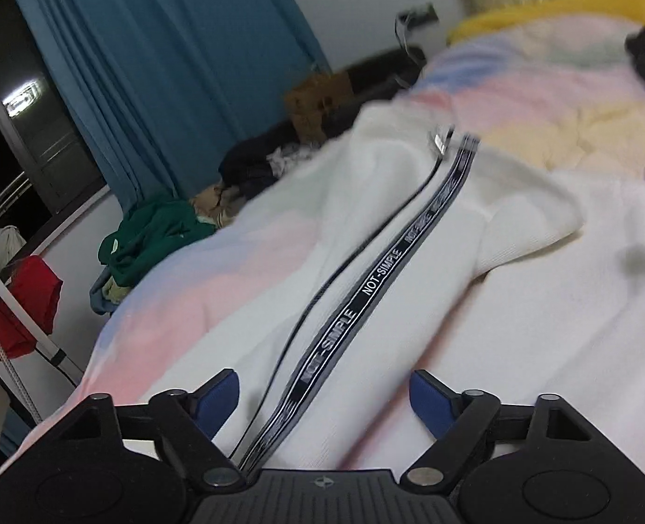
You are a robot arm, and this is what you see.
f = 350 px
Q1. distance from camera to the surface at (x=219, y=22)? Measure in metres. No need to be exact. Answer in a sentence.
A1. That's 1.4 m.

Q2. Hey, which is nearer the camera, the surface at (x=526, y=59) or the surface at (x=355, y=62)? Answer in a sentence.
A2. The surface at (x=526, y=59) is nearer the lens.

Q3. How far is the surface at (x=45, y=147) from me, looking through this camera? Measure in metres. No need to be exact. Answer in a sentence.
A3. I'd say 1.2 m.

